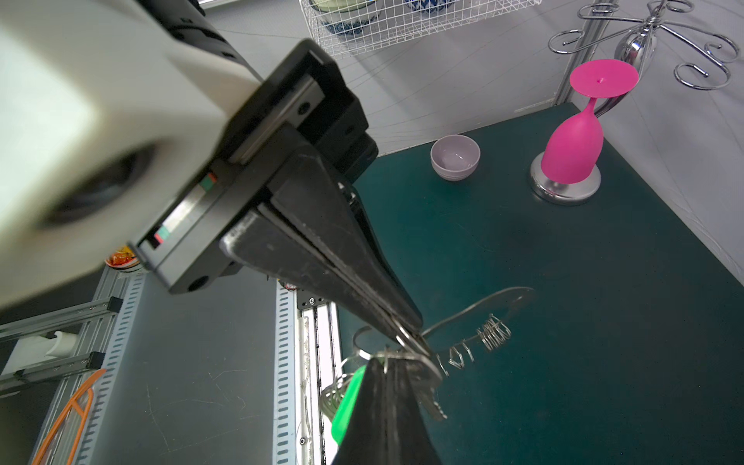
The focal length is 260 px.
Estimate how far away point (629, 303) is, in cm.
48.0
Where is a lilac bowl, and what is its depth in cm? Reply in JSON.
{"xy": [455, 150], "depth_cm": 71.1}
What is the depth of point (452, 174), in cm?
64.8
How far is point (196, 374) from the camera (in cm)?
51.1
